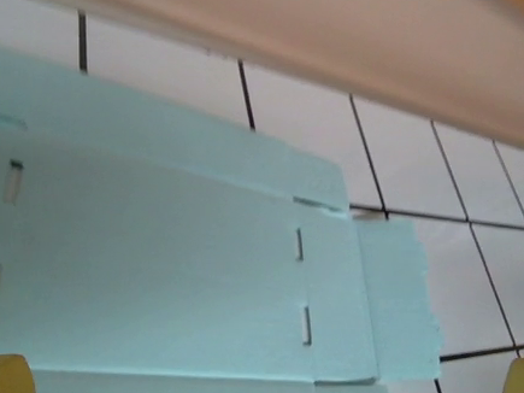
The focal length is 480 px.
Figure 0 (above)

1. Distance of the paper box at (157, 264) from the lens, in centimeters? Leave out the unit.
21.4
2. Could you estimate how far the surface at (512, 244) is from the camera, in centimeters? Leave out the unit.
40.6
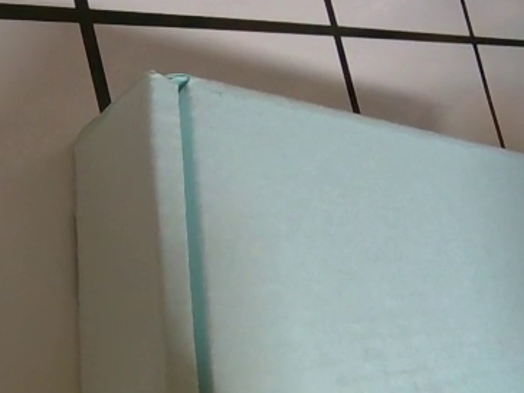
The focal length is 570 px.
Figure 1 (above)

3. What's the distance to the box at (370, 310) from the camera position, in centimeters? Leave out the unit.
12.7
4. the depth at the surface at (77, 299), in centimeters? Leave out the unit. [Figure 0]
18.8
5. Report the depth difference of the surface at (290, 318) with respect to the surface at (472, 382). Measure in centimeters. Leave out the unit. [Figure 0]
-5.6
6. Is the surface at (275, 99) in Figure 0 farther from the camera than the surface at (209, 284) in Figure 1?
yes
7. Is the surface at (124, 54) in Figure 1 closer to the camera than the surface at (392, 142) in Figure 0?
yes
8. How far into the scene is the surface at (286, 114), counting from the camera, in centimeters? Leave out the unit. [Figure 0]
31.5
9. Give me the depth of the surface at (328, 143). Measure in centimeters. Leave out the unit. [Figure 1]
13.1
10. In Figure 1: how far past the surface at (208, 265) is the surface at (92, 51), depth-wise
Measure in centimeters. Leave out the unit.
4.0
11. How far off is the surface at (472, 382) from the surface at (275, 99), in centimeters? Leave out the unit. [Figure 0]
22.1
